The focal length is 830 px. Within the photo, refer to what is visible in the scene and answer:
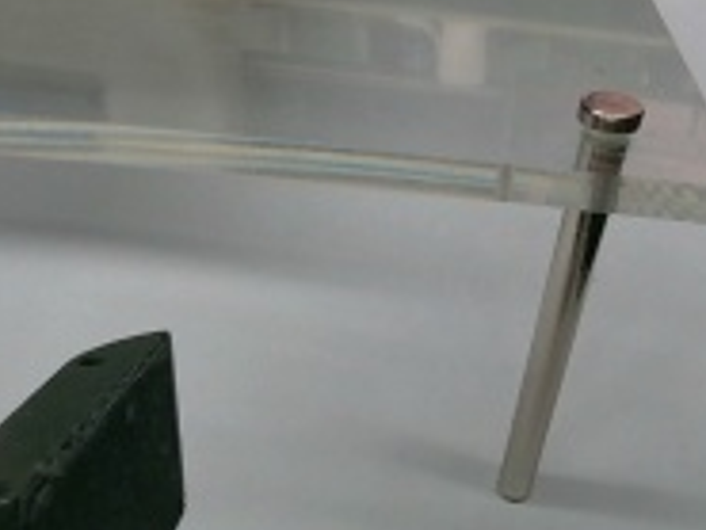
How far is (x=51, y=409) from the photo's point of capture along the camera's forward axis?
77mm

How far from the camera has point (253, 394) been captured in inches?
6.05

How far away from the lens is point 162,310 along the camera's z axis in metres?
0.167

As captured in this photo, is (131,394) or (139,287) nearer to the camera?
(131,394)

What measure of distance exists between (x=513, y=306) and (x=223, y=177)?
0.236 feet

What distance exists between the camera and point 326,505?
13.9 cm

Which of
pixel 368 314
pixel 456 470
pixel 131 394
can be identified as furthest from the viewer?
pixel 368 314

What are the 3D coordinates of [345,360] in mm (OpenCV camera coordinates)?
(-1, 18, 159)

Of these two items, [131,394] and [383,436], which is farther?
[383,436]

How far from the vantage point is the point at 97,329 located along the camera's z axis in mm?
164

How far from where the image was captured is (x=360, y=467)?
144 millimetres

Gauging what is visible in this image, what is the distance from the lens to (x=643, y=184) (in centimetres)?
9.4

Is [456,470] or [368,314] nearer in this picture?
[456,470]

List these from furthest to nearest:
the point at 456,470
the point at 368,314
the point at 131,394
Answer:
the point at 368,314 > the point at 456,470 > the point at 131,394

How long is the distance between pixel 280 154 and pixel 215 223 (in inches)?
3.31

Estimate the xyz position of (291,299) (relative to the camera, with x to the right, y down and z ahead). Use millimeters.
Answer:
(-12, 7, 169)

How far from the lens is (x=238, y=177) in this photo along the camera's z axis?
0.192 metres

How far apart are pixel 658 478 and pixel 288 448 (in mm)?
66

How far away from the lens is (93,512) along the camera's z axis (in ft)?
0.241

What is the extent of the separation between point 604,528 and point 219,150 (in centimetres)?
9.0

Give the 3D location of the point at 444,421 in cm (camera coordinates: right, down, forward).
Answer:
(1.7, 2.9, 15.0)

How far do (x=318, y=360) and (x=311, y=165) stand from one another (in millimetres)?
66
